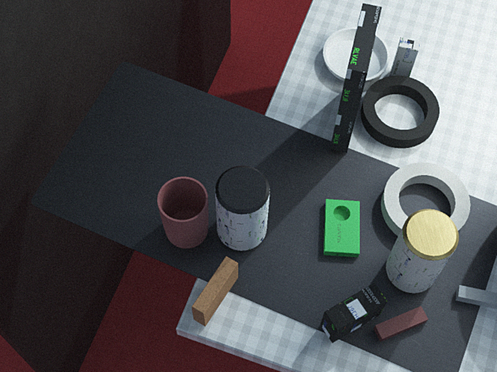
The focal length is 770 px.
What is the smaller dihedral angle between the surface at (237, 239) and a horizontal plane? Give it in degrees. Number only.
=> 90
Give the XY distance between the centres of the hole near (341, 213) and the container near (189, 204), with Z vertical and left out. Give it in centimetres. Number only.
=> 20.9
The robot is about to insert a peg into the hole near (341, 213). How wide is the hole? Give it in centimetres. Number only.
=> 2.3
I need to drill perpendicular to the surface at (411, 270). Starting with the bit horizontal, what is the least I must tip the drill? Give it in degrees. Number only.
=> 0
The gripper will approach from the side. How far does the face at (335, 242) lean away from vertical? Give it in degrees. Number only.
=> 90
